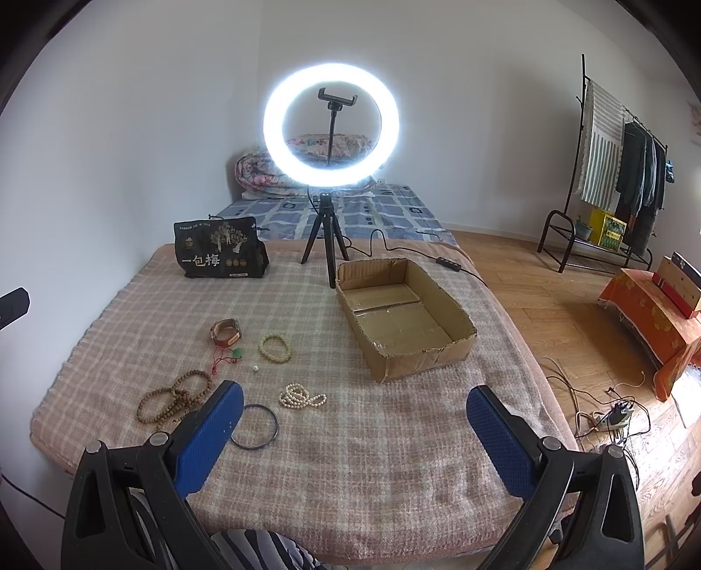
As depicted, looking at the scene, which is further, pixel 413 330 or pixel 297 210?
pixel 297 210

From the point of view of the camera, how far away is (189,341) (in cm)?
42.5

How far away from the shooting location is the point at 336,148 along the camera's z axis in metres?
1.131

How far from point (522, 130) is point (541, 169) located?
35.1cm

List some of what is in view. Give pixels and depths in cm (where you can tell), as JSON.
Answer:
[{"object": "open cardboard box", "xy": [420, 355], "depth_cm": 34.7}, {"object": "yellow bead bracelet", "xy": [275, 347]}, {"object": "lit ring light", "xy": [331, 127]}, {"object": "black snack bag", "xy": [219, 254], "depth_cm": 57.8}, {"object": "thin dark bangle", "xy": [255, 425]}, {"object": "checked blanket", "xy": [350, 460], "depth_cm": 28.5}]

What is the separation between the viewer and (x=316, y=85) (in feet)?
1.193

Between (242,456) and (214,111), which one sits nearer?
(242,456)

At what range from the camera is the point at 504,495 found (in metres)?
0.228

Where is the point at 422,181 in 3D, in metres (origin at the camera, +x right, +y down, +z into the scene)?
(0.488, -0.864, 1.701)

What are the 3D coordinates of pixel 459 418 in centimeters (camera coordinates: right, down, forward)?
(14.5, 15.4, 32.2)

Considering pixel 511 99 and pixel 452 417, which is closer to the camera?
pixel 452 417

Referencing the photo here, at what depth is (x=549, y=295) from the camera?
3.989ft

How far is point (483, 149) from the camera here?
59.57 inches

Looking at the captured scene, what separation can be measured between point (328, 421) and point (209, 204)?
111.6 centimetres

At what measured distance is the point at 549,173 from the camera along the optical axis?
60.05 inches

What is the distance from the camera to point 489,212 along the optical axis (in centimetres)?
179.7

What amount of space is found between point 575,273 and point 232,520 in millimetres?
2242

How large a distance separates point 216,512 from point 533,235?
250.9 centimetres
